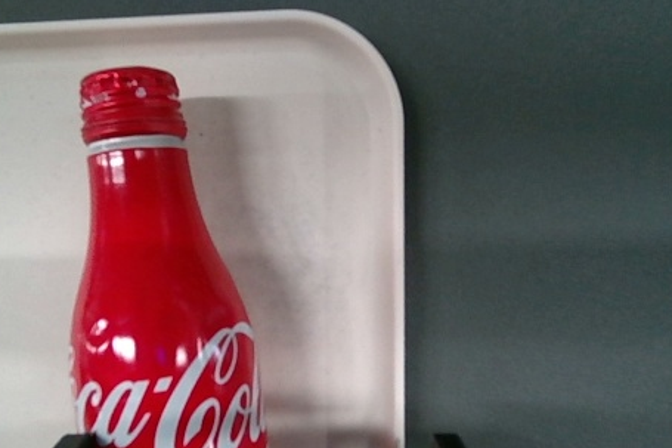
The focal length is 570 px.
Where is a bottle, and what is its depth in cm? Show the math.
Pixel: (160, 365)
Opposite edges: (73, 351), (250, 328)
Apparent span = √((250 - 73)² + (351 - 328)²) = 178 px
Real span ≈ 4.6 cm
Distance = focal length · real span / apparent span = 570 · 4.6 / 178 = 14.7 cm
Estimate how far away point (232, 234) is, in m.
0.187
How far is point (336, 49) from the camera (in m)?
0.179
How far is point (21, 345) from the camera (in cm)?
19.4
